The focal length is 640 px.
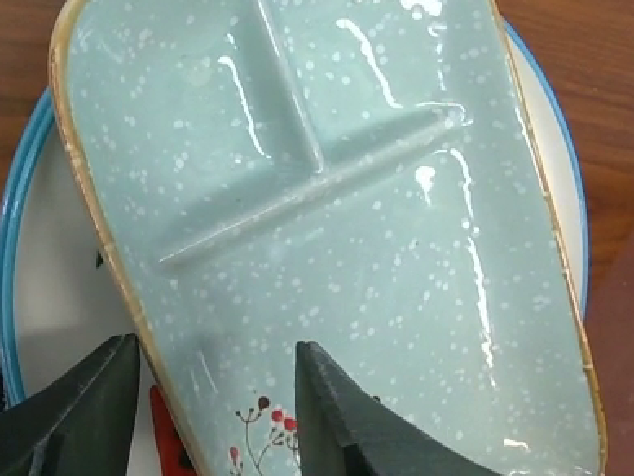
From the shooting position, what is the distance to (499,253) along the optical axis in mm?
212

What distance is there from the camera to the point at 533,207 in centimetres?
21.1

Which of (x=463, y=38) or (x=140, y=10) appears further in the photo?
(x=463, y=38)

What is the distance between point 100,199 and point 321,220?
0.067 meters

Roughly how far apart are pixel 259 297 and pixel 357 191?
1.69 inches

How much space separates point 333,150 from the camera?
18.3 cm

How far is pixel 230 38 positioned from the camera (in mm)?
166

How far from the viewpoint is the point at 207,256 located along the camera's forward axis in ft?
0.533

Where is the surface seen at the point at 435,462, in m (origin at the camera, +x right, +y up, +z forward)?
(0.015, -0.028, 0.081)

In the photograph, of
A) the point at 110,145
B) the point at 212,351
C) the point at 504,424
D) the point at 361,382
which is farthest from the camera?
the point at 504,424

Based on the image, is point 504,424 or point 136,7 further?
point 504,424

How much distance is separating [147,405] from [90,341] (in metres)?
0.026

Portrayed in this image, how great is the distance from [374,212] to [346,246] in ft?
0.045

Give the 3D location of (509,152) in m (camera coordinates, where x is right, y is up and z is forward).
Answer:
(0.060, 0.027, 0.206)

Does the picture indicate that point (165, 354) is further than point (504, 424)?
No

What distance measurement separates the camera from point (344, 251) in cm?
18.8

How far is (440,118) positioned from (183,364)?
108 mm

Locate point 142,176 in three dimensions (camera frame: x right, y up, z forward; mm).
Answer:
(-42, 15, 151)

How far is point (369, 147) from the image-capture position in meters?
0.189

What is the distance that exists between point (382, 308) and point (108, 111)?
0.100m

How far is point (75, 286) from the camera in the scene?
15.5 centimetres

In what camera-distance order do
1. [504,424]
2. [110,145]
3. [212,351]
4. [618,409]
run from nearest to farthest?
[110,145]
[212,351]
[504,424]
[618,409]

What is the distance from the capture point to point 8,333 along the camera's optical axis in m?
0.142
